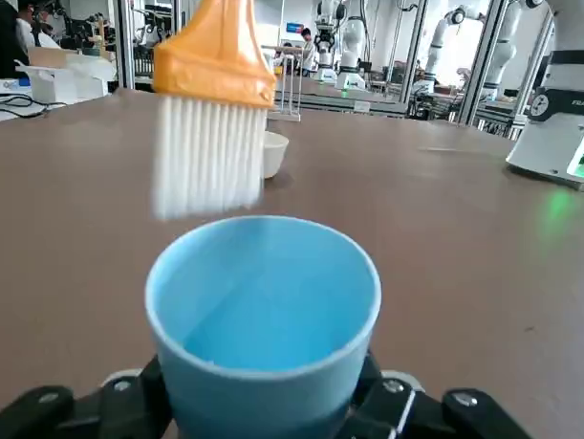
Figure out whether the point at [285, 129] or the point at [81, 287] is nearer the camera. The point at [81, 287].
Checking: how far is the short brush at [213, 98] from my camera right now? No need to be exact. About 0.13 m.
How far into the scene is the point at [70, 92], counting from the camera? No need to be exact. About 0.96 m.
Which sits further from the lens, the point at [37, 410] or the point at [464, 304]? The point at [464, 304].
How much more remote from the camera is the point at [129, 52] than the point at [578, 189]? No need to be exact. About 0.57 m.
